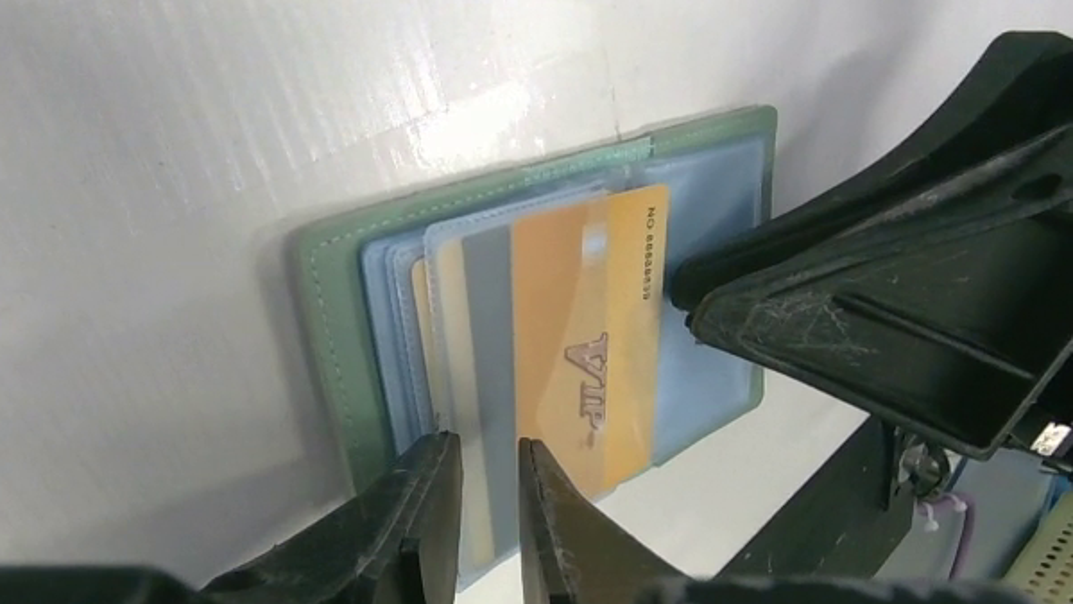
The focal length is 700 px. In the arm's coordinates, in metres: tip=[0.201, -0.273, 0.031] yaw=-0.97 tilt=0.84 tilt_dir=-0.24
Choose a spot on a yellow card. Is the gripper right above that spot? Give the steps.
Yellow card: at (584, 258)
Going straight down, the gripper lands at: (453, 425)
Gap right in the picture ≈ 0.039 m
Gap up in the picture ≈ 0.033 m
Picture right, in the arm's axes = (cos(yaw), sin(yaw)) = (cos(-0.97), sin(-0.97)) = (0.565, -0.825)
Picture up, in the arm's axes = (-sin(yaw), cos(yaw)) = (0.825, 0.565)
Move = gap right * picture right + gap up * picture up = 0.039 * (0.565, -0.825) + 0.033 * (0.825, 0.565) = (0.049, -0.014) m
New position = tip + move = (0.201, -0.273) + (0.049, -0.014) = (0.250, -0.287) m
Length of the move = sqrt(0.049^2 + (-0.014)^2) = 0.051 m
Lined up (within 0.02 m)? 0.051 >= 0.02, so no
